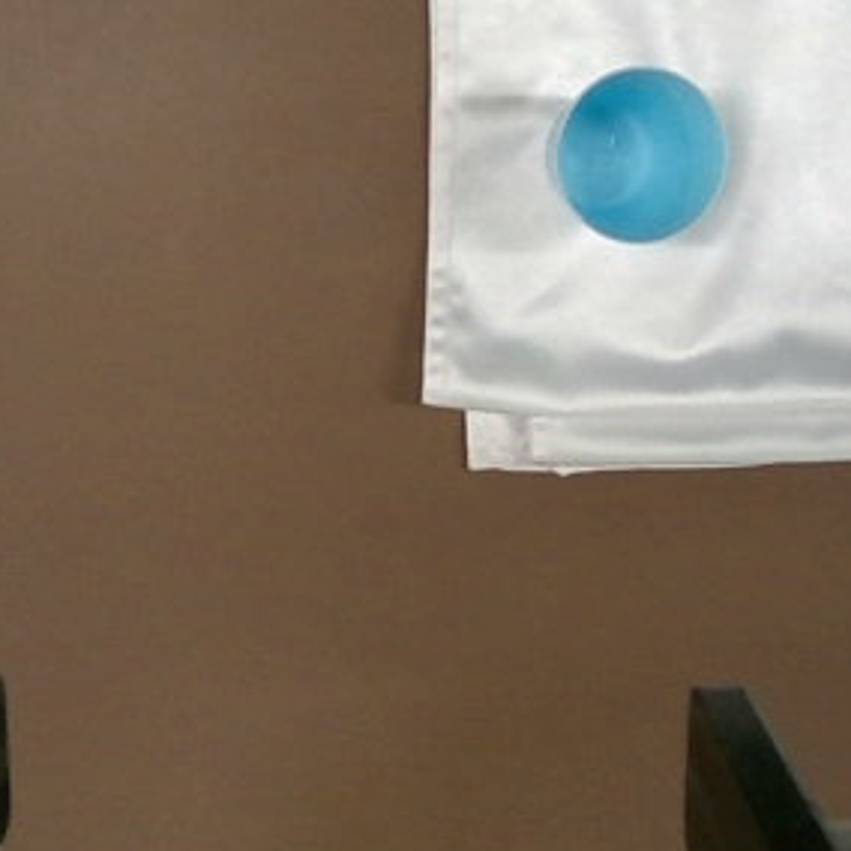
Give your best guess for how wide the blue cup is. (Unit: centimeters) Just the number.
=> 7.3
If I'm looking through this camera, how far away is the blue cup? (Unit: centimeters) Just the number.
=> 49.5
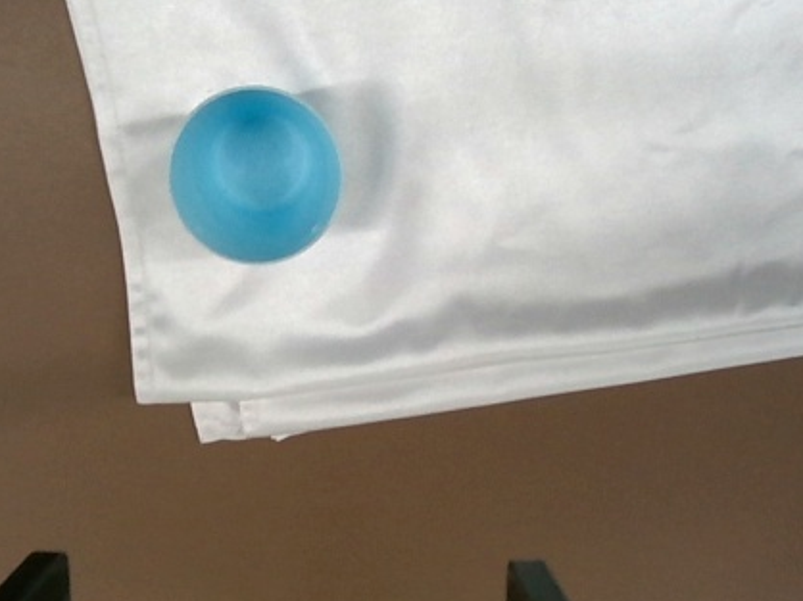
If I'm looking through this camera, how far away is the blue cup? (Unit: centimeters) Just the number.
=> 31.9
